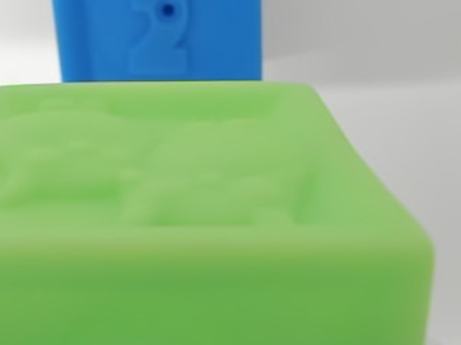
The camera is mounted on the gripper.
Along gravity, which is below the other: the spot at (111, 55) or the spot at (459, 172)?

spot at (459, 172)

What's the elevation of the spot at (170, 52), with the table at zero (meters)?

0.05

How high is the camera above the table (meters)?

0.23

